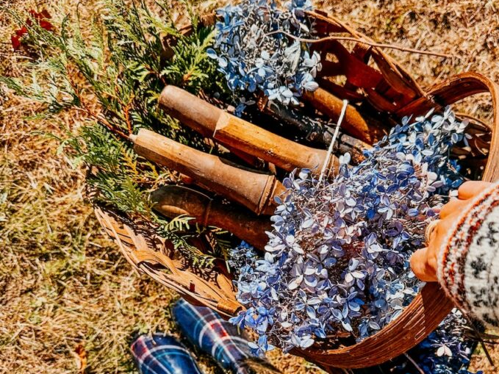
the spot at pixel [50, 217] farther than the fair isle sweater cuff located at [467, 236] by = 504 millimeters.
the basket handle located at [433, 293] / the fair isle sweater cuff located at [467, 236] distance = 74 millimeters.
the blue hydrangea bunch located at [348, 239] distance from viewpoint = 712 millimeters.
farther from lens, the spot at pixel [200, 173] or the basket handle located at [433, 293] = The spot at pixel [200, 173].
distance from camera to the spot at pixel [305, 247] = 720 millimeters.
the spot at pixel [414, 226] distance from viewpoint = 720 millimeters.
